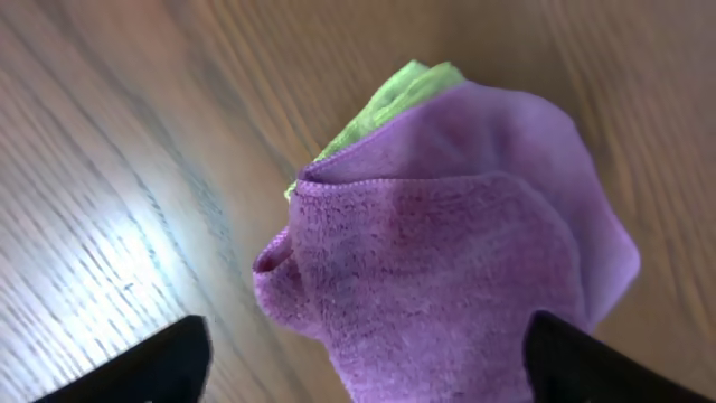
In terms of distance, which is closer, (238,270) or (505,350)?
(505,350)

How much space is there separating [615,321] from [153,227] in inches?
12.13

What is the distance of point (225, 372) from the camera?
0.656ft

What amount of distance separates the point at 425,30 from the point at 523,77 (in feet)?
0.24

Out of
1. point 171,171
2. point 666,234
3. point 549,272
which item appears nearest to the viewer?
point 549,272

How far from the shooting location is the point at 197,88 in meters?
0.19

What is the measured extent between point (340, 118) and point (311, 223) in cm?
8.5

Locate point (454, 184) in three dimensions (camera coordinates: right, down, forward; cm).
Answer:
(4.1, -0.8, 16.0)

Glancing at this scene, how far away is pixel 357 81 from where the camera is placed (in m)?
0.21

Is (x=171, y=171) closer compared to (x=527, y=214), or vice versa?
(x=527, y=214)

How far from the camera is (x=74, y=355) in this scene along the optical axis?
183mm

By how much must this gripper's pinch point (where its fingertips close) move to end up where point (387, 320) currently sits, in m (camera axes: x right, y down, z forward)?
(0.013, 0.019, 0.068)

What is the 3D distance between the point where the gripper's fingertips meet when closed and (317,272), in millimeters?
59

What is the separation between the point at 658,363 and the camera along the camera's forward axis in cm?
26.7

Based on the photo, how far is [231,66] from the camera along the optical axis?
0.20m

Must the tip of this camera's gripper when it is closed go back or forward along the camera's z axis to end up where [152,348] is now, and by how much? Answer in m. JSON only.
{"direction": "back", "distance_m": 0.022}

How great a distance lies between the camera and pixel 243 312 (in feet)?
0.66

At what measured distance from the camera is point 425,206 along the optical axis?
15.7cm

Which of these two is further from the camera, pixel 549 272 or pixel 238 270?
pixel 238 270

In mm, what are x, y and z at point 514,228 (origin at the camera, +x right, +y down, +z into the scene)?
(70, 12, 167)

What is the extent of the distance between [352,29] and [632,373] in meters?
0.20

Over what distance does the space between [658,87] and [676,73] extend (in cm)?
2.0

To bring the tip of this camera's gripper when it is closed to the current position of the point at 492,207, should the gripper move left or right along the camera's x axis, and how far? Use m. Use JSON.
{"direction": "right", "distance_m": 0.060}

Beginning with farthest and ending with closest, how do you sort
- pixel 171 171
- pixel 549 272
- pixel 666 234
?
pixel 666 234 > pixel 171 171 > pixel 549 272

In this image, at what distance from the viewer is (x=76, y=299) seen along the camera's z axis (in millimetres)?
183

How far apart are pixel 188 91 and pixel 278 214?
81mm

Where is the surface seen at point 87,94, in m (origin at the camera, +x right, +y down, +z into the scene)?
(-0.138, -0.054, 0.182)
